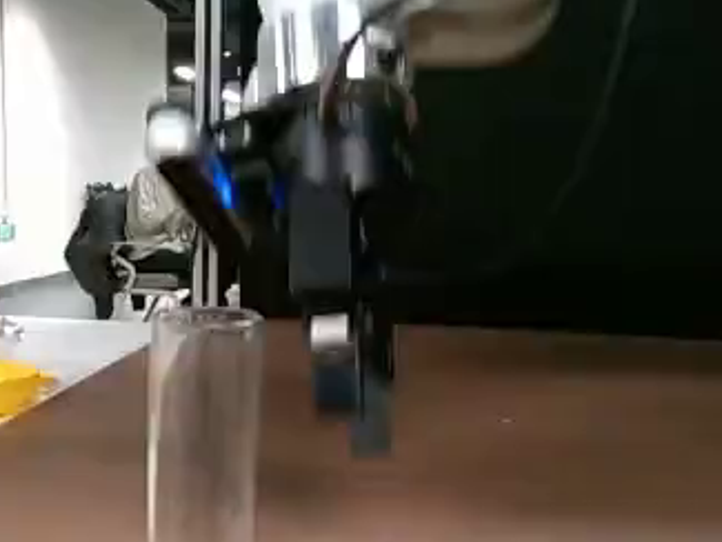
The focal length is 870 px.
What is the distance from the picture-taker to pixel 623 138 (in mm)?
1283

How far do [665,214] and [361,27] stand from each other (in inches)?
36.32

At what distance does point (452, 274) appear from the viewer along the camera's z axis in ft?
4.37

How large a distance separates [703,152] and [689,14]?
192 mm

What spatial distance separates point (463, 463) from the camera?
2.127 ft

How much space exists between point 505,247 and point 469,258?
5.5 cm

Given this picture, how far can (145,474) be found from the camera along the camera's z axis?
0.58m

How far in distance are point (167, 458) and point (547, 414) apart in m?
0.67

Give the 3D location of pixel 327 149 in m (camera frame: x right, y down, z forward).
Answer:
(-0.017, -0.059, 0.429)

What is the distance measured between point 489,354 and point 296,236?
28.77 inches

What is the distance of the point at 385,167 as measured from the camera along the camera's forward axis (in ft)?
1.42

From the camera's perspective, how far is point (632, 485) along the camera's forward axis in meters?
0.61

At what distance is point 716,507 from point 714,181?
2.632ft

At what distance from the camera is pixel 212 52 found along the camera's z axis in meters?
1.26

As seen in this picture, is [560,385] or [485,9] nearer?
[485,9]

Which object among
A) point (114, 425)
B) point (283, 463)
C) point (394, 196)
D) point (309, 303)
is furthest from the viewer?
point (114, 425)

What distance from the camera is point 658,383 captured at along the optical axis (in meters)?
0.97

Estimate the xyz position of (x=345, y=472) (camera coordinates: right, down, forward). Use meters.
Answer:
(-0.012, 0.145, 0.612)

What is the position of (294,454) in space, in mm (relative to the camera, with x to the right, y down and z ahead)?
(-51, 140, 649)

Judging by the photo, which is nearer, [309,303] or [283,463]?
[309,303]

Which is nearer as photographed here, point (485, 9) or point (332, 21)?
point (332, 21)

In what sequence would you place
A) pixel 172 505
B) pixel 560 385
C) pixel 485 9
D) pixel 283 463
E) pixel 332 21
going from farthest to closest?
pixel 560 385 → pixel 283 463 → pixel 485 9 → pixel 332 21 → pixel 172 505

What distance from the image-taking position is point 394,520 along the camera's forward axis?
1.716 feet
